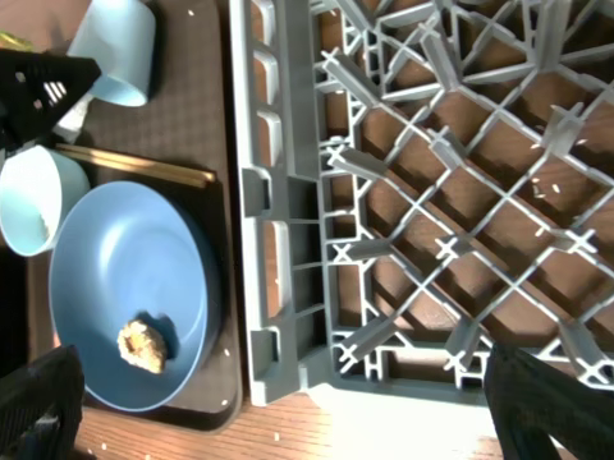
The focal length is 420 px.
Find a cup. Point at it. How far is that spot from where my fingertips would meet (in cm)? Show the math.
Where the fingertips would meet: pixel (287, 379), depth ~ 9.5 cm
Cup: pixel (114, 40), depth ~ 37.1 cm
Ahead = object depth - fingertip depth = 37.1 - 9.5 = 27.6 cm
Right of the fingertips ~ -15.6 cm
Down from the fingertips ~ -20.3 cm
Total distance = sqrt(ahead**2 + right**2 + down**2) = sqrt(27.6**2 + (-15.6)**2 + (-20.3)**2) = 37.6 cm
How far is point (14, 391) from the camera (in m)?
0.07
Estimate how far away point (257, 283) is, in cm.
23.8
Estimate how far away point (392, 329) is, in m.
0.27
